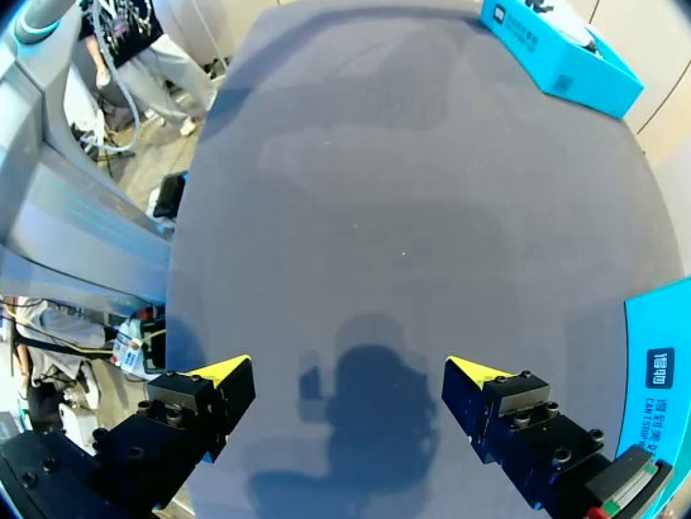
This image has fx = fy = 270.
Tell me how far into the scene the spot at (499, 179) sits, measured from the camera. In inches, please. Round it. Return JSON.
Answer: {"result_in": 12}
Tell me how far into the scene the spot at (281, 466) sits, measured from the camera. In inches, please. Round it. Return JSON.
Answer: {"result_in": 9}
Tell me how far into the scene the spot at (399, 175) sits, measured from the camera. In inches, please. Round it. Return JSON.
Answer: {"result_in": 12}
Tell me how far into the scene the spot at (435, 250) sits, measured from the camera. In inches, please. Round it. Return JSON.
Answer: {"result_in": 11}
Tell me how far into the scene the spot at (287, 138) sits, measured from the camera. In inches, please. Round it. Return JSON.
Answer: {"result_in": 14}
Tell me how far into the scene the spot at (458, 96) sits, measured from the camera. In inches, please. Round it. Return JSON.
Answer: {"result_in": 13}
